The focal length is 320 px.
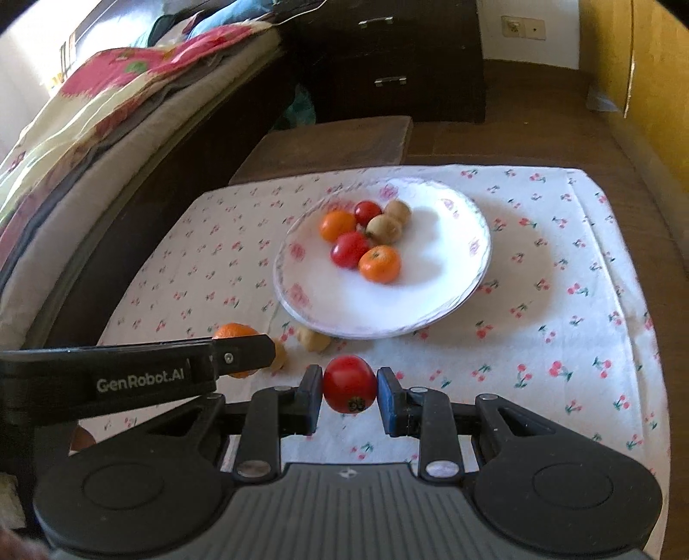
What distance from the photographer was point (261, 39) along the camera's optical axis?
0.633 meters

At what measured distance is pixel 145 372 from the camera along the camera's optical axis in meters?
0.090

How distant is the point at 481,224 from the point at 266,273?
216mm

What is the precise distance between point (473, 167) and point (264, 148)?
1.189 ft

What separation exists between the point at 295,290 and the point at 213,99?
1.829 feet

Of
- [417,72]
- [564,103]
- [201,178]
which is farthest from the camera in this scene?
[564,103]

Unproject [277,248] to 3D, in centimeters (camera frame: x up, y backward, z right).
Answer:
(5.7, -35.0, -7.7)

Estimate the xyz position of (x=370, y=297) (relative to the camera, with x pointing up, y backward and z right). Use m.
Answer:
(0.002, -0.268, 0.019)

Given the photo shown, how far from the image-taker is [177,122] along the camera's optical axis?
458 millimetres

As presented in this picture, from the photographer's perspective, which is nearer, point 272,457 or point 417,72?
point 272,457

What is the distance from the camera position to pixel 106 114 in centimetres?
34.8

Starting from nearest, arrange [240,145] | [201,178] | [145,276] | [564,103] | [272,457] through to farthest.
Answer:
[272,457]
[145,276]
[201,178]
[240,145]
[564,103]

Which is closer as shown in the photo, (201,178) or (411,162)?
(201,178)

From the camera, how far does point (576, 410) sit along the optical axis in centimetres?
17.1

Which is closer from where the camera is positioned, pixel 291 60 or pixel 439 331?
pixel 439 331

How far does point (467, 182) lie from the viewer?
32.3 centimetres

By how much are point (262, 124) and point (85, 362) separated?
2.580ft

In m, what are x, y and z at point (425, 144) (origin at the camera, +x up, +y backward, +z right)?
(0.443, -0.826, 0.223)

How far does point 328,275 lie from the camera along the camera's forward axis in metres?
0.293

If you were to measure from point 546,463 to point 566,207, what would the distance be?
1.040ft

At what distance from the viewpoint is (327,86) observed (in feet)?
2.745

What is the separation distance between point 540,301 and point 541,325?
0.076ft

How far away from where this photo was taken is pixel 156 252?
0.414 meters
